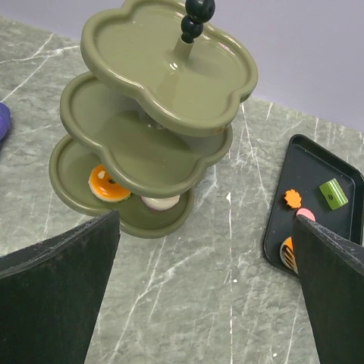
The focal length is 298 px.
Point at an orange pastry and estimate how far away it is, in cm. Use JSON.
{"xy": [104, 182], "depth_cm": 47.5}
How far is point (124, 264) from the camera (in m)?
0.473
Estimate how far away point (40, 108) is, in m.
0.515
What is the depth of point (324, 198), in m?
0.709
